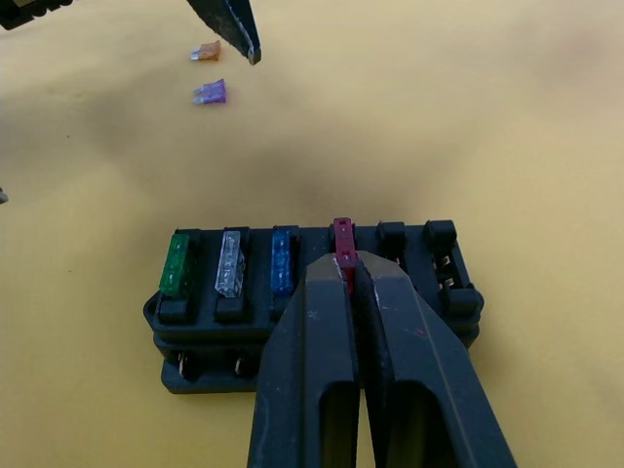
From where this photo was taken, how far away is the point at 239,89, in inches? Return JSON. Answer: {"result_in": 9.2}
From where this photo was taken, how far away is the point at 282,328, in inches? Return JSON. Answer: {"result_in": 2.7}
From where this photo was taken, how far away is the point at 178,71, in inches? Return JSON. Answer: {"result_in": 9.7}
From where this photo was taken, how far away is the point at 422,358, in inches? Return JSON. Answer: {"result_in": 2.4}
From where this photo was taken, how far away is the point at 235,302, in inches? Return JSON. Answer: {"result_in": 4.4}
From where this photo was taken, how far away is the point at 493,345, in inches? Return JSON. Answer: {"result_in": 5.4}
